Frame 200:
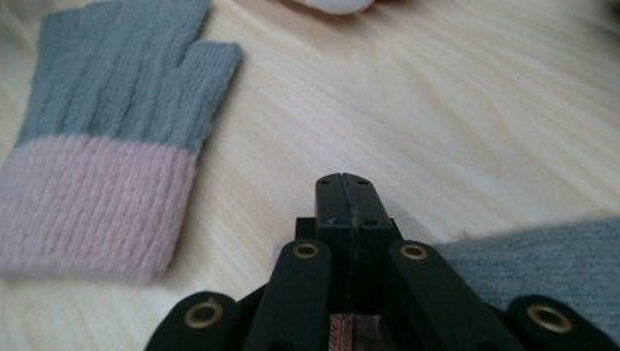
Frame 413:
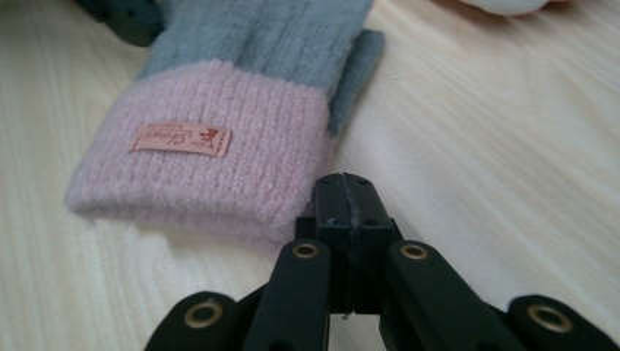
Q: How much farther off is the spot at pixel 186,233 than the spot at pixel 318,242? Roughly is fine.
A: The spot at pixel 186,233 sits 5 centimeters further back.
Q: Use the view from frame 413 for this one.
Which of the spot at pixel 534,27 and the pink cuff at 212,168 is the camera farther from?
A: The spot at pixel 534,27 is more distant.
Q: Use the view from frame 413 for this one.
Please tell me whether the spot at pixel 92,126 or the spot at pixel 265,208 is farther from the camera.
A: The spot at pixel 92,126 is more distant.
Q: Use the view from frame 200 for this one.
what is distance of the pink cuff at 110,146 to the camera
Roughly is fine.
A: Roughly 13 centimeters.
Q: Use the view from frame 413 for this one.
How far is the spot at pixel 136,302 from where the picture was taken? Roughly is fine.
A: It's about 12 centimeters away.
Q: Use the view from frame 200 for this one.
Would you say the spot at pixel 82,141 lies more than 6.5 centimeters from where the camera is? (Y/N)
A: Y
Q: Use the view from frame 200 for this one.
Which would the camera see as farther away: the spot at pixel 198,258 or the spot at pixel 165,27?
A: It's the spot at pixel 165,27.
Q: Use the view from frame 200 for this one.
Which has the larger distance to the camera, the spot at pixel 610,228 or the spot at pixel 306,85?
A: The spot at pixel 306,85, it's more distant.
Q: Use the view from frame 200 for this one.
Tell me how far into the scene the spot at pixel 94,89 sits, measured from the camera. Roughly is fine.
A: That's 14 centimeters.
